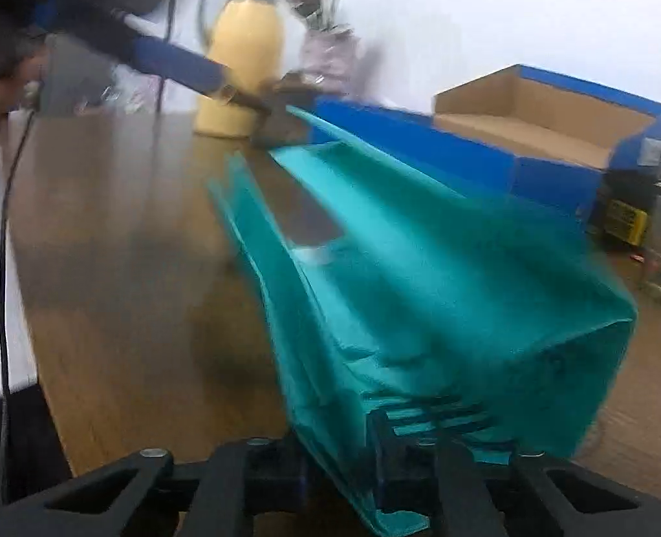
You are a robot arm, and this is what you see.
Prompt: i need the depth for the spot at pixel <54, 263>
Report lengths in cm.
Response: roughly 29.2 cm

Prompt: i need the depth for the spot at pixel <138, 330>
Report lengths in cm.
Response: roughly 23.8 cm

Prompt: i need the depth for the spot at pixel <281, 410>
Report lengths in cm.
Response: roughly 20.1 cm

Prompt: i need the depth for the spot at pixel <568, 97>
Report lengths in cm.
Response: roughly 71.7 cm

